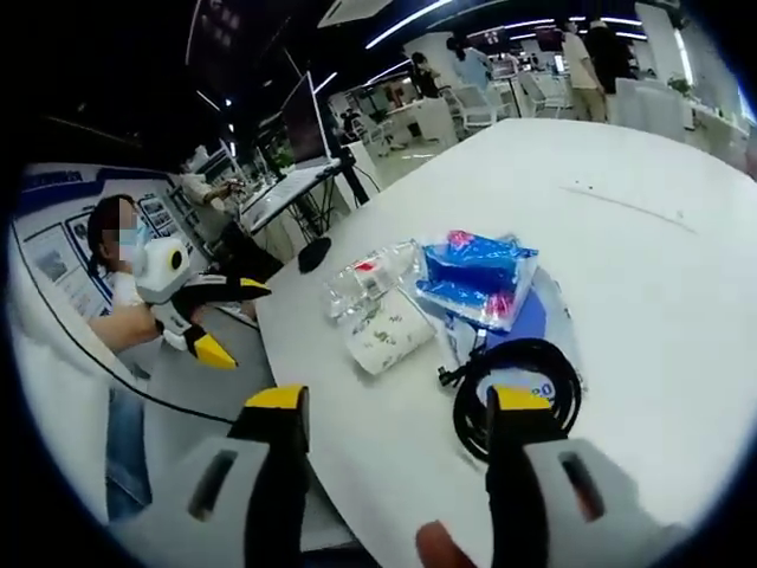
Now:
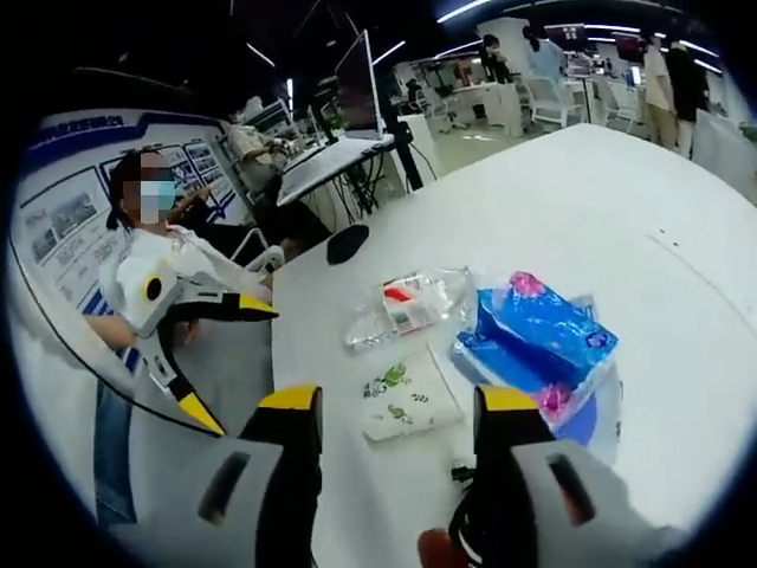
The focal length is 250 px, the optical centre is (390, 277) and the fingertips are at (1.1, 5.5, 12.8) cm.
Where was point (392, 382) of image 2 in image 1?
[372, 315]
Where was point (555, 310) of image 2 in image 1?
[486, 248]
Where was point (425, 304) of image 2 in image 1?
[386, 269]
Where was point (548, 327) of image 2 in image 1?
[483, 258]
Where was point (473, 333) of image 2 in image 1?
[427, 280]
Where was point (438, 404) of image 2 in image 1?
[411, 321]
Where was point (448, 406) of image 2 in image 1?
[420, 322]
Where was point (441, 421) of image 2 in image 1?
[418, 339]
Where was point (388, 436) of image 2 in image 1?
[378, 364]
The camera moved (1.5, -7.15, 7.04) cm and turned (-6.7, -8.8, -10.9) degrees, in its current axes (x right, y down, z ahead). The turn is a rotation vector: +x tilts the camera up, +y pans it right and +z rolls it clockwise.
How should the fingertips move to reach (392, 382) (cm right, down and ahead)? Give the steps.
In image 1: (372, 315)
Lens distortion: small
Corrected for the turn = (372, 315) rotated by (6.7, 8.8, 10.9) degrees = (406, 285)
Parallax in y = 285 - 382 = -97 px
Pixels from centre = 285 - 277 = 8 px
Depth = (focal length · move down - pixels from centre · move ahead) / parallax = (250 · (-7.15) - 8 · 7.04) / (-97) = (-1787.5 - 56.32) / (-97) = -1843.82 / (-97) = 19.0 cm
Right of the camera ≈ 0.1 cm
Down from the camera ≈ 8.5 cm
From the fingertips = (right, down, depth) - fingertips = (0.1, 8.5, 19.0) - (1.1, 5.5, 12.8) = (-1.0, 3.0, 6.2) cm
Would the fingertips close on that exact spot? no
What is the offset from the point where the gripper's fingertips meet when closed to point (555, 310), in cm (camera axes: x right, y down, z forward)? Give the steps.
In image 1: (486, 248)
Lens distortion: too large to triangulate
Depth ≈ 18.8 cm
Right of the camera ≈ 14.9 cm
Down from the camera ≈ 3.0 cm
From the fingertips = (right, down, depth) - fingertips = (14.9, 3.0, 18.8) - (1.1, 5.5, 12.8) = (13.8, -2.5, 6.0) cm
Would the fingertips close on that exact spot? no
